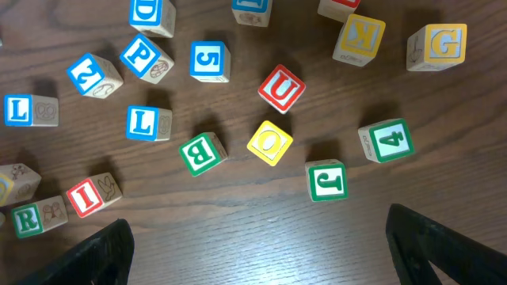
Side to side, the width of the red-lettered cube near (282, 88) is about 3.0 cm.
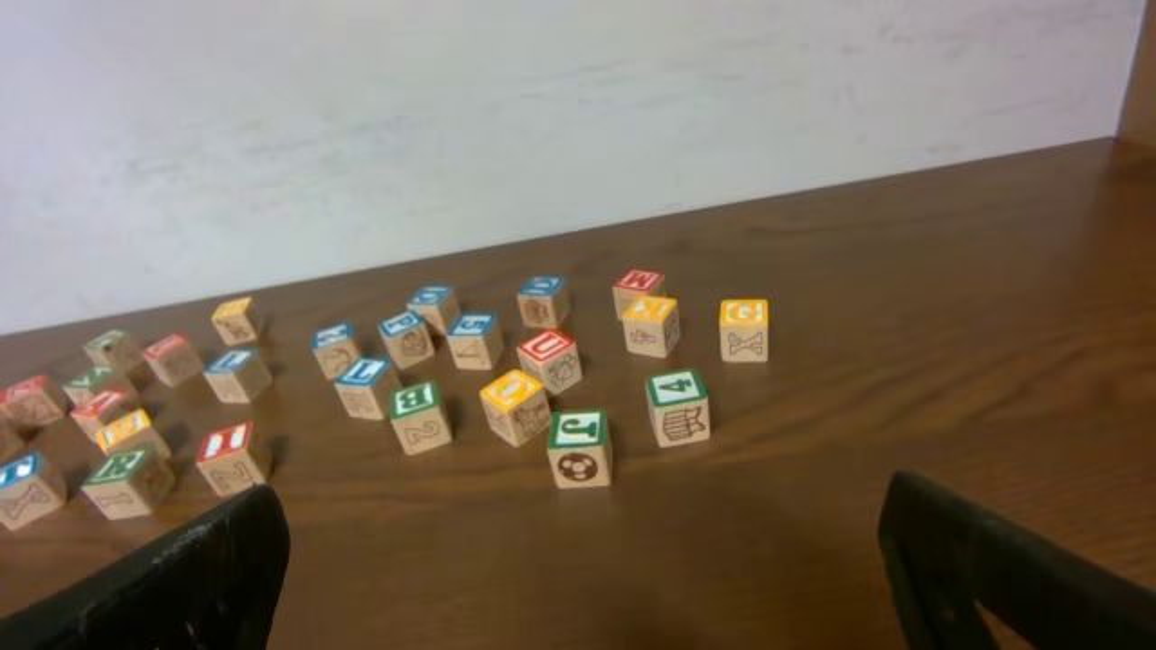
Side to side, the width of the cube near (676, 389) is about 3.3 cm.
